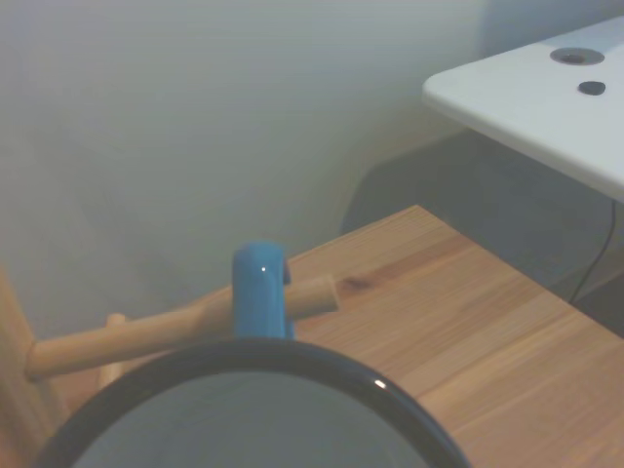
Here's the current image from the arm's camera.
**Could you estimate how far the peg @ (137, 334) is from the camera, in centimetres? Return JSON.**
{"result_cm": 15.8}

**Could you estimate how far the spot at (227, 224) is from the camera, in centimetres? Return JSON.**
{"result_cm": 86.2}

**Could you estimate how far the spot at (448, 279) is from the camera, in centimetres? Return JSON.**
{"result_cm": 48.8}

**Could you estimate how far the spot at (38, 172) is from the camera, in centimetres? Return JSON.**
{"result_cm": 68.6}

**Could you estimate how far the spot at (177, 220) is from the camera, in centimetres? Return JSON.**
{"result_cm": 81.6}

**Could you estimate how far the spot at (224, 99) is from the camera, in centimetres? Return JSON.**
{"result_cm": 75.5}

